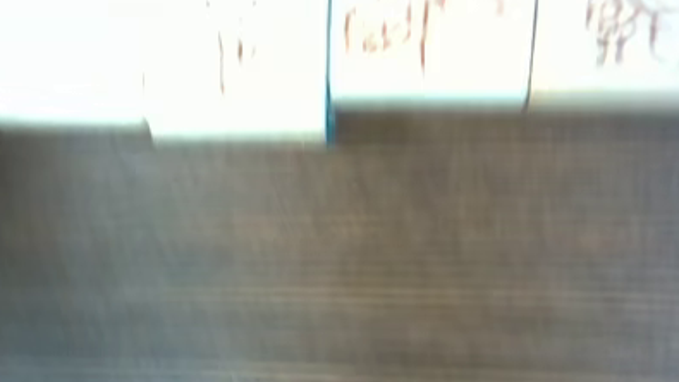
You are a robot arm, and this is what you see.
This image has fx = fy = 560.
<question>Tell me if the spot at pixel (140, 362) is farther away than the spot at pixel (2, 97). True or false?</question>
<answer>True.</answer>
<question>how far away is the spot at pixel (547, 291) from the camera in this shot
Round it.</question>
<answer>Depth: 12 cm.</answer>
<question>How far away from the viewer does the spot at pixel (24, 260) sit? Round it.</question>
<answer>It's roughly 13 cm from the lens.</answer>
<question>What's the distance between the spot at pixel (315, 198) and the spot at pixel (140, 362)? Round it.</question>
<answer>About 6 cm apart.</answer>
<question>Depth to the spot at pixel (117, 345), please. Round it.</question>
<answer>Approximately 13 cm.</answer>
<question>What's the spatial distance between the spot at pixel (117, 345) and the spot at pixel (664, 236)? Round it.</question>
<answer>About 12 cm.</answer>
<question>Tell me the distance from the camera to the spot at pixel (315, 198). Round it.</question>
<answer>The spot at pixel (315, 198) sits about 12 cm away.</answer>
<question>Distance of the spot at pixel (664, 236) from the lens? Round it.</question>
<answer>It's roughly 12 cm from the lens.</answer>
